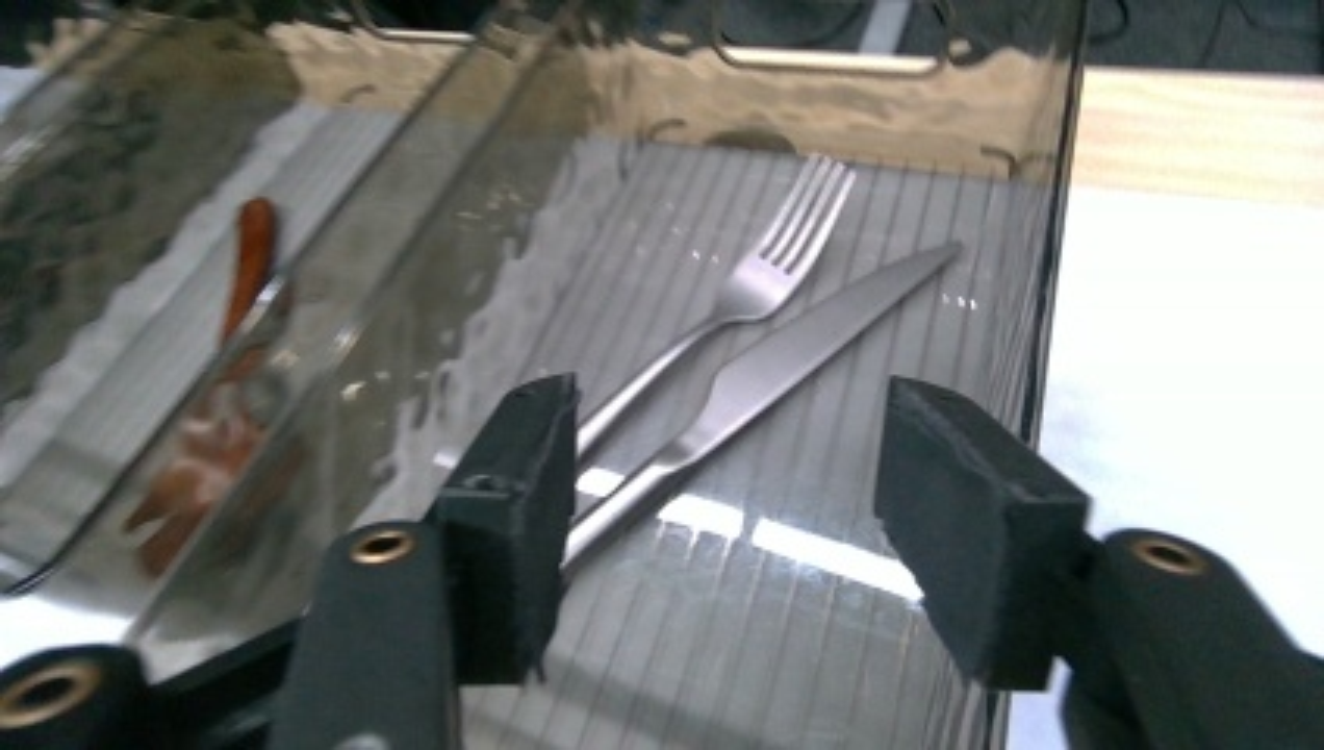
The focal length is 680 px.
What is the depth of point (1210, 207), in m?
0.231
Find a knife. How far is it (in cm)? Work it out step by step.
Location: (769, 367)
Endpoints: (725, 364), (763, 409)
Size in pixels = √((763 - 725)² + (409 - 364)²) = 59 px
Actual size ≈ 2.0 cm
Depth = focal length · actual size / size in pixels = 680 · 2.0 / 59 = 23.1 cm
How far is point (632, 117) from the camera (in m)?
0.283
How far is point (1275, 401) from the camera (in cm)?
19.3
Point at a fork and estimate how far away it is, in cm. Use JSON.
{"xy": [769, 273], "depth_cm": 24.6}
